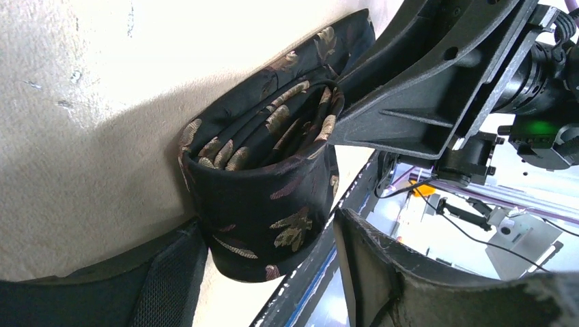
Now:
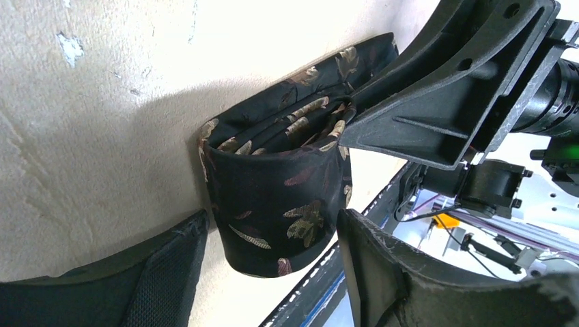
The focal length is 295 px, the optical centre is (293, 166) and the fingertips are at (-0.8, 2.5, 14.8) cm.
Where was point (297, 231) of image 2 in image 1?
[284, 240]
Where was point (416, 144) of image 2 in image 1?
[401, 135]
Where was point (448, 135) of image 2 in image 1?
[434, 125]
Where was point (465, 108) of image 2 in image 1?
[449, 96]
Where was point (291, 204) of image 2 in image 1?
[277, 215]
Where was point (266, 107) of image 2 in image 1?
[248, 99]
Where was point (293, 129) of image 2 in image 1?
[273, 120]
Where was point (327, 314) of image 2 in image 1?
[317, 299]
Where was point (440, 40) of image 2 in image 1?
[416, 25]
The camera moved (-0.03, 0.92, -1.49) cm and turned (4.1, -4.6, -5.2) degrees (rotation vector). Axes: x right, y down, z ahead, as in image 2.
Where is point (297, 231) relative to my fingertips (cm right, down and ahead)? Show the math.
Same point in image 1: (284, 240)
Lens distortion: small
Without the rotation = (284, 240) rotated by (-4.1, 4.6, 5.2) degrees = (300, 263)
Shift in y = 263 − 231 = 32 px
Pixels from centre = 263 − 166 = 97 px
Depth = (focal length × move down − pixels from centre × move ahead) / shift = (295 × 0.92 − 97 × (-1.49)) / 32 = (271.4 − (-144.53)) / 32 = 415.93 / 32 = 13.0 cm
Right of the camera = (x − centre x) × depth / focal length = (297 − 293) × 13.0 / 295 = 0.2 cm
Down from the camera = (y − centre y) × depth / focal length = (231 − 166) × 13.0 / 295 = 2.9 cm
From the fingertips = (right, down, depth) − fingertips = (0.2, 2.9, 13.0) − (-0.8, 2.5, 14.8) = (1.0, 0.4, -1.8) cm
Would closing now pinch that exact spot? maybe
